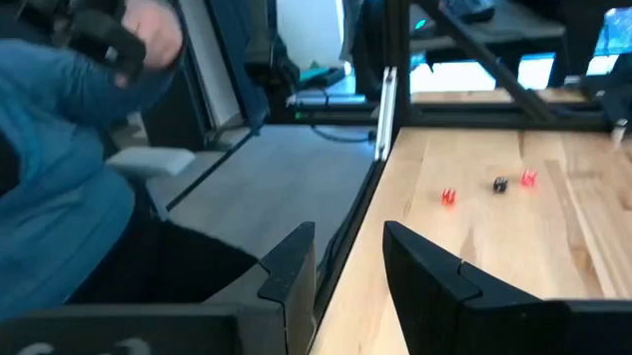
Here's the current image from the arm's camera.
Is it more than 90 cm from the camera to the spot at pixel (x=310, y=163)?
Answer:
yes
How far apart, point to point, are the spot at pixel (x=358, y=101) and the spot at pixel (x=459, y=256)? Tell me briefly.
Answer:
roughly 39.9 cm
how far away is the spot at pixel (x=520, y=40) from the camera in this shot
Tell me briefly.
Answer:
Close to 73.9 cm.
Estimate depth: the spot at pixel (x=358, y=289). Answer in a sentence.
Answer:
It's 31.7 cm away.
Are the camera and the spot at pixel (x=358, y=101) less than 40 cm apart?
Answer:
no
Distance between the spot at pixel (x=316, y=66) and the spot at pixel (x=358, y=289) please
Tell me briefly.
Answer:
About 331.4 cm, straight-line.
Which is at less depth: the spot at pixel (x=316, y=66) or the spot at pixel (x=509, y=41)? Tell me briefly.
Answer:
Should be the spot at pixel (x=509, y=41).
